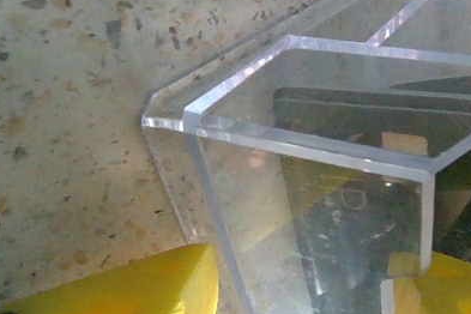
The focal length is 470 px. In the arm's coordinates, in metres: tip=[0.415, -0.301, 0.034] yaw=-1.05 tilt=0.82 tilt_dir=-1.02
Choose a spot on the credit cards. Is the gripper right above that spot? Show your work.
Credit cards: at (354, 205)
Going straight down, the gripper lands at: (299, 267)
Error right in the picture ≈ -0.002 m
Error up in the picture ≈ 0.024 m
Picture right, in the arm's axes = (cos(yaw), sin(yaw)) = (cos(-1.05), sin(-1.05)) = (0.498, -0.867)
Picture up, in the arm's axes = (-sin(yaw), cos(yaw)) = (0.867, 0.498)
Move = error right × picture right + error up × picture up = -0.002 × (0.498, -0.867) + 0.024 × (0.867, 0.498) = (0.020, 0.014) m
Goal = tip + move = (0.415, -0.301) + (0.020, 0.014) = (0.435, -0.287) m
Length of the move = √(0.020² + 0.014²) = 0.024 m
Lined up (within 0.02 m)? 0.024 ≥ 0.02, so no
